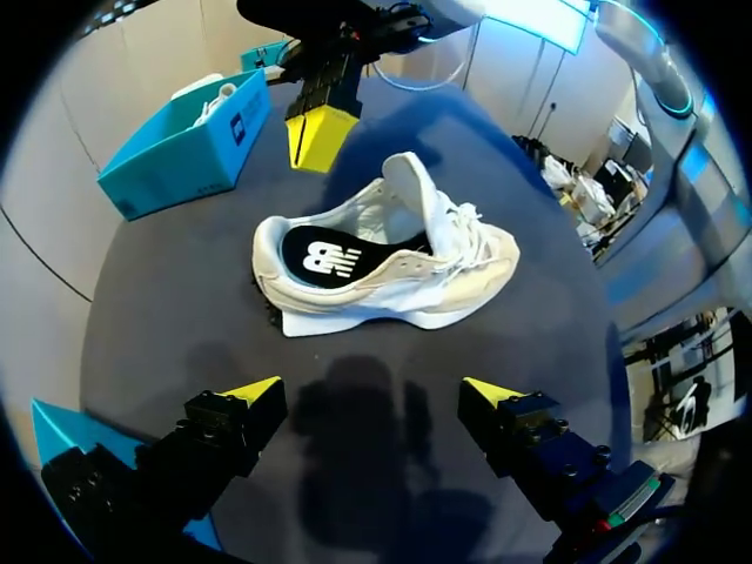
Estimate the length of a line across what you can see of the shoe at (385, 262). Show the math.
Real size ≈ 14.4 cm
Endpoints: (353, 197), (417, 326)
Apparent size = √((417 − 353)² + (326 − 197)²) = 144 px
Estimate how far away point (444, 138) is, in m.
0.455
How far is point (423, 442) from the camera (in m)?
0.210
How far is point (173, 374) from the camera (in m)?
0.217
